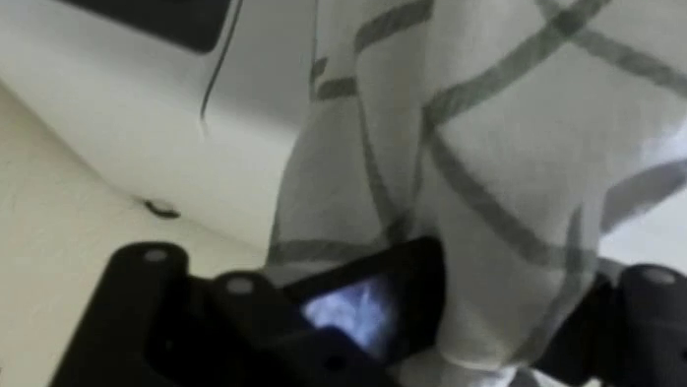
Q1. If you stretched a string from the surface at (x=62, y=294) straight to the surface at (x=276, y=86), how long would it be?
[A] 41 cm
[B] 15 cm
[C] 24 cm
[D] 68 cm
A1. [A]

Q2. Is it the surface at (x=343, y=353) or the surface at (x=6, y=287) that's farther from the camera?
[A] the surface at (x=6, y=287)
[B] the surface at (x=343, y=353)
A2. [A]

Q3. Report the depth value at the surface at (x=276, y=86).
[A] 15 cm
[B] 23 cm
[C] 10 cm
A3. [B]

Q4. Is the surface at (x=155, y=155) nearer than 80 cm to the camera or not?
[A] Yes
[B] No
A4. [A]

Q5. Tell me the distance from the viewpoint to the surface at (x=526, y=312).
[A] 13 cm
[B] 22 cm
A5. [A]

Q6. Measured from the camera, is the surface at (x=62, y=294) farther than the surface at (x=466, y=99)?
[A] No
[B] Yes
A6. [B]

